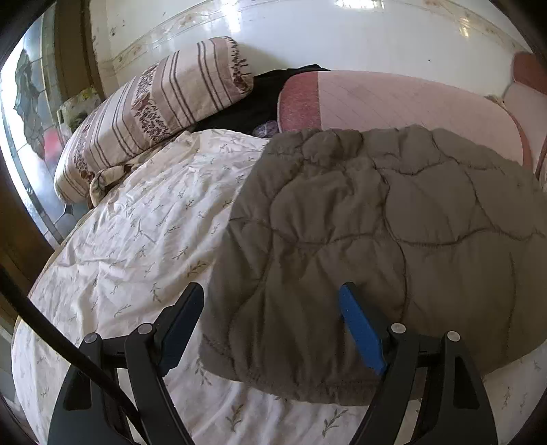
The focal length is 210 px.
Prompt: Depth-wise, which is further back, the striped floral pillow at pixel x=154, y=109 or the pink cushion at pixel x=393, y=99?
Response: the striped floral pillow

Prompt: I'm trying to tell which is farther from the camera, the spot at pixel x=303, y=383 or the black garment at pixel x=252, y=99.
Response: the black garment at pixel x=252, y=99

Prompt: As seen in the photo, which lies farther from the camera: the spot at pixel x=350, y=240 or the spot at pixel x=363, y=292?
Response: the spot at pixel x=350, y=240

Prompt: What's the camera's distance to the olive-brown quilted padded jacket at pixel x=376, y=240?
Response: 13.3cm

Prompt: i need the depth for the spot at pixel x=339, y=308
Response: 11.4cm

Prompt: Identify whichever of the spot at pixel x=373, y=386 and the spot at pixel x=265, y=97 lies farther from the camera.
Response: the spot at pixel x=265, y=97

